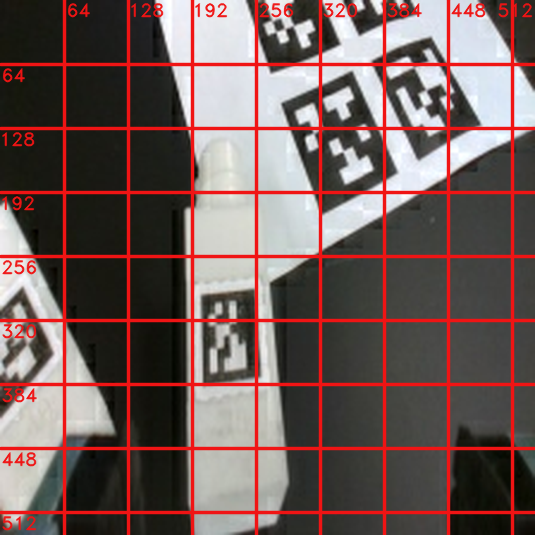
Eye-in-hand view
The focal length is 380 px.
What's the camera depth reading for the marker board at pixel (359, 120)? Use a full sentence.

The estimated depth of the marker board at pixel (359, 120) from the camera is 21.5 centimeters.

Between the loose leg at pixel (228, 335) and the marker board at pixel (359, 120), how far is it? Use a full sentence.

The vector from the marker board at pixel (359, 120) to the loose leg at pixel (228, 335) has a length of 12.2 centimeters.

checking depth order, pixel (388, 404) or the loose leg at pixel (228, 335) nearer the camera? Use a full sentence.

Out of pixel (388, 404) and the loose leg at pixel (228, 335), closest to the camera is the loose leg at pixel (228, 335).

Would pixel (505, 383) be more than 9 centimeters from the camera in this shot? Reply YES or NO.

YES

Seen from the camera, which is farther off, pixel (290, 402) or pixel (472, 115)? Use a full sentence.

Of pixel (290, 402) and pixel (472, 115), the camera is farther from pixel (472, 115).

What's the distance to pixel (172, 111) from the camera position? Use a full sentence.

Seen from the camera, pixel (172, 111) lies at a depth of 20.3 centimeters.

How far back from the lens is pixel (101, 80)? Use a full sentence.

From the viewpoint of this photo, pixel (101, 80) is 20.5 centimeters away.

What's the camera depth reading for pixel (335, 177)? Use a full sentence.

Seen from the camera, pixel (335, 177) lies at a depth of 19.9 centimeters.

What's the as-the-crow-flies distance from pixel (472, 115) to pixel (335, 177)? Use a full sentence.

The distance of pixel (472, 115) from pixel (335, 177) is about 9.2 centimeters.

